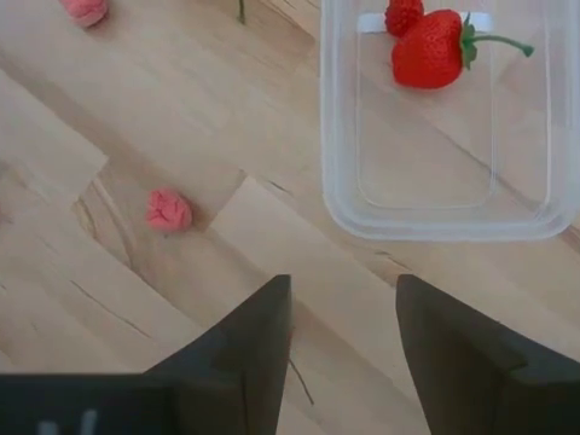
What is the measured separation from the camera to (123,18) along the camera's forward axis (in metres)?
0.265

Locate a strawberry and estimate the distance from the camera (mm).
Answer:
(427, 52), 206 mm

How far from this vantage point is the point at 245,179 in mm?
248

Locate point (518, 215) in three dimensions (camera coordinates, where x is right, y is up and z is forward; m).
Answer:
(0.137, 0.001, 0.227)

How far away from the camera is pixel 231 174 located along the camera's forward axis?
0.818ft

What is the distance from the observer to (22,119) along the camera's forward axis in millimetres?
269

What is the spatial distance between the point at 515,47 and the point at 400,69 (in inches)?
3.09

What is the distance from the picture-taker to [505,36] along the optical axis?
235 millimetres

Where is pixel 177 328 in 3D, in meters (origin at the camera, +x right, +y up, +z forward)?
(-0.070, -0.069, 0.248)

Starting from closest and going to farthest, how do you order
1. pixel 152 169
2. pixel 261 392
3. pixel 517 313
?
1. pixel 261 392
2. pixel 517 313
3. pixel 152 169

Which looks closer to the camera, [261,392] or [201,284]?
[261,392]

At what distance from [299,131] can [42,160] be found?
0.555ft

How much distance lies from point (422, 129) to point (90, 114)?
21.3 cm

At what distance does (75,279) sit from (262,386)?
229 mm

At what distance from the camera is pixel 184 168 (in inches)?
9.97

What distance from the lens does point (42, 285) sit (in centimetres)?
26.0

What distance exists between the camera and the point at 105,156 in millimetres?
260

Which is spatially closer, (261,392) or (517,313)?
(261,392)
